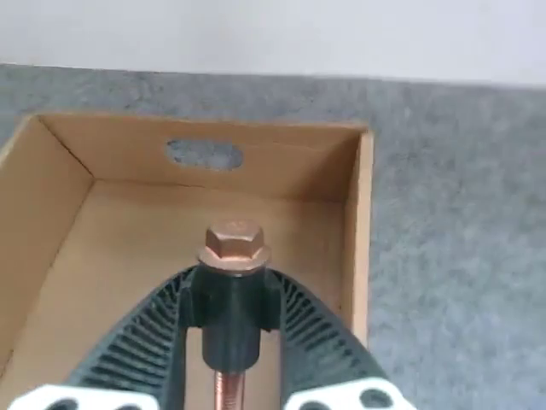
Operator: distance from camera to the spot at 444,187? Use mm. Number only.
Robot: 239
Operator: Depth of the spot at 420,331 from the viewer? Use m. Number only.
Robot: 0.201
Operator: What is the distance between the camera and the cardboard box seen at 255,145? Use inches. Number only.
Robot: 8.5
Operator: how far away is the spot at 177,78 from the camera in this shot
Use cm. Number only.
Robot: 32.9
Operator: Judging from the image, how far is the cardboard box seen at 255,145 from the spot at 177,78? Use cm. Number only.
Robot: 14.9
